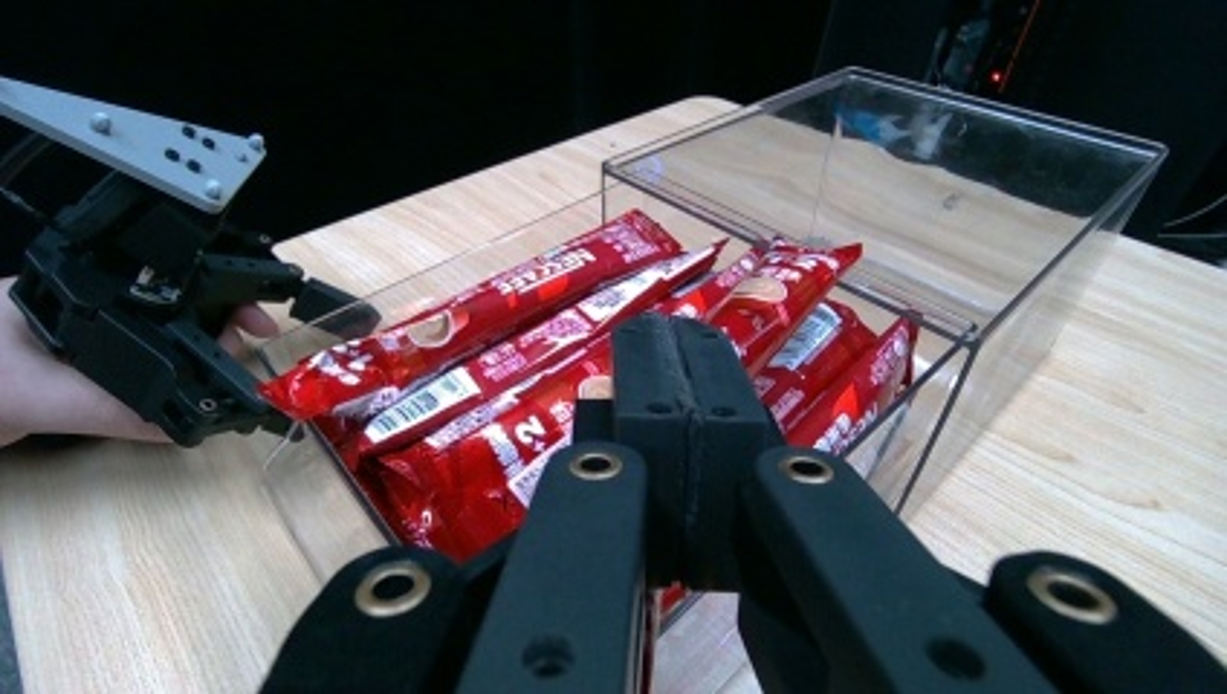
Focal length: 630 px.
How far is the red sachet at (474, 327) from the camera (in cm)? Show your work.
Real span ≈ 1.7 cm
Edge pixels: (460, 295), (482, 345)
Apparent span = √((482 − 460)² + (345 − 295)²) = 55 px
Depth = focal length × real span / apparent span = 630 × 1.7 / 55 = 19.5 cm
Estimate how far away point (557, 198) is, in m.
0.468
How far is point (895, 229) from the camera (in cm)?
37.3
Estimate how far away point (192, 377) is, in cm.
23.6
